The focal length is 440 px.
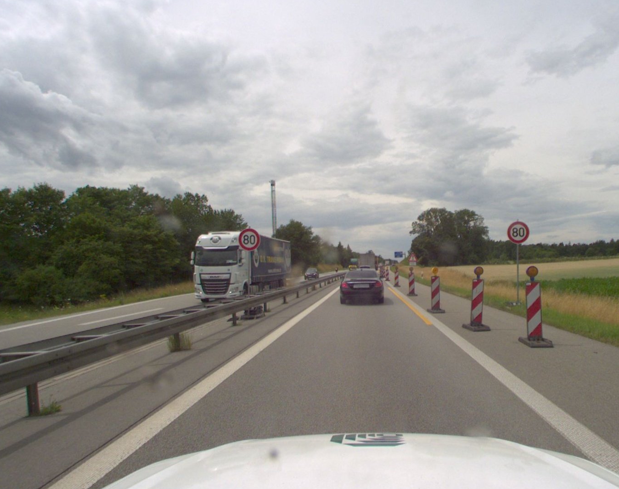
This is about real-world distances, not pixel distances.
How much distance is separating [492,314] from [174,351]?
9.04 meters

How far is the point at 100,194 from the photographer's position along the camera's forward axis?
7145 centimetres

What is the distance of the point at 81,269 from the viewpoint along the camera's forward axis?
53.1 meters

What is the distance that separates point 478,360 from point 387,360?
1.45 metres

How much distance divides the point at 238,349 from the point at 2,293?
187 feet

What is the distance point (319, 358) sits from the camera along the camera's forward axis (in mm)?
7372

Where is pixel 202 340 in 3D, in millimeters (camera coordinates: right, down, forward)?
(-2484, 2293, 10923)

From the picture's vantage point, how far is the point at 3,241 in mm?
58088

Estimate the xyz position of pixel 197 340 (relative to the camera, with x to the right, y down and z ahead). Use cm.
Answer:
(-262, 229, 1096)

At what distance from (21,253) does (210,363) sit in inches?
2382

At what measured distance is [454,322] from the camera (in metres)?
11.3

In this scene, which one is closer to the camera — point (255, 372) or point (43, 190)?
point (255, 372)

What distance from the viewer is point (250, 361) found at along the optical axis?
7293mm

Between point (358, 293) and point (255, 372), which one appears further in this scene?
point (358, 293)

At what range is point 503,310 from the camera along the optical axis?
13.7 m

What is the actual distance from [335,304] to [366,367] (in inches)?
453

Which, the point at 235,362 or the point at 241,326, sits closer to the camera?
the point at 235,362

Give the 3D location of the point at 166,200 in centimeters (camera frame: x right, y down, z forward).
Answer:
(-2420, -728, 8116)

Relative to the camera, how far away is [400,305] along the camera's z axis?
1669cm

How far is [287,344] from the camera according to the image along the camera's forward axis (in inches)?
347

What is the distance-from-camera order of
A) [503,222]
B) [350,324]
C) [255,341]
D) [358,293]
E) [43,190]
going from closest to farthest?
[255,341], [350,324], [503,222], [358,293], [43,190]

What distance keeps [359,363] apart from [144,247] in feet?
197

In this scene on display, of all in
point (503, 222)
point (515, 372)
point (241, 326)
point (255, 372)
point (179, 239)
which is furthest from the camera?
point (179, 239)
